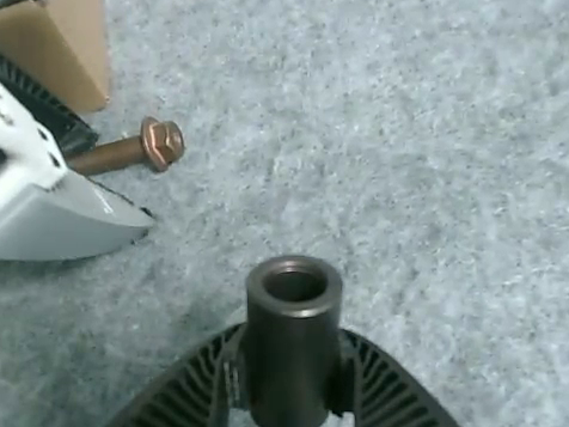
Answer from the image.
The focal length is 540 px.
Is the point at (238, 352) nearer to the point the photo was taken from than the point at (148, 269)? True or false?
true
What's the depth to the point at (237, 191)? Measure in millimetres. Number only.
202
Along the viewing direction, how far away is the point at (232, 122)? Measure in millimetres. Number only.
219
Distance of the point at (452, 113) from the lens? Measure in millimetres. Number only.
200
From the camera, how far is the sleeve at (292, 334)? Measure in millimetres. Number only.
103
